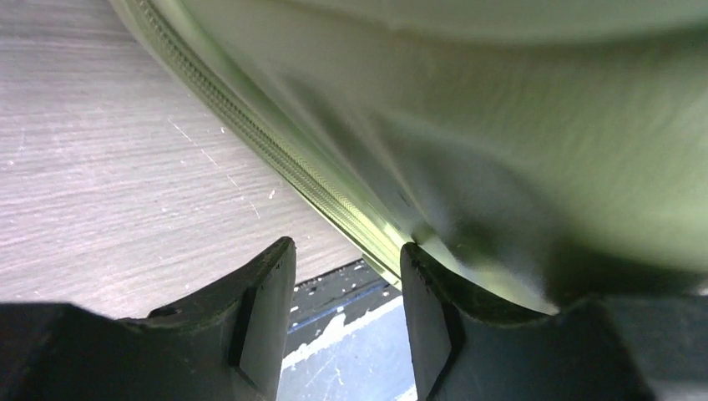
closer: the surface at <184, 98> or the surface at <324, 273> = the surface at <184, 98>
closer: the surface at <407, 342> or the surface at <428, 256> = the surface at <428, 256>
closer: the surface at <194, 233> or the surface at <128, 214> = the surface at <128, 214>
